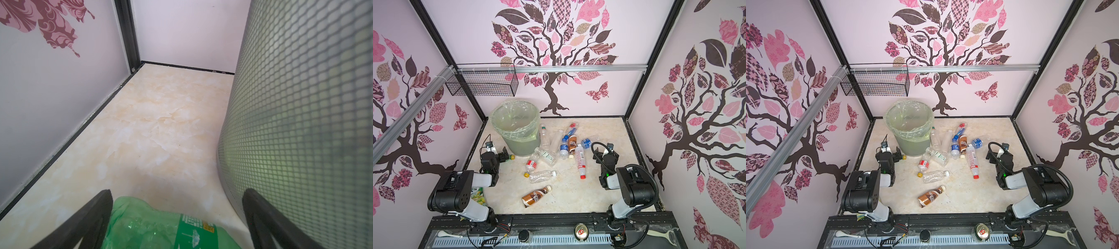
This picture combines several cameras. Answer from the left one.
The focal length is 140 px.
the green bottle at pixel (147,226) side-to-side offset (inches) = left by 0.9
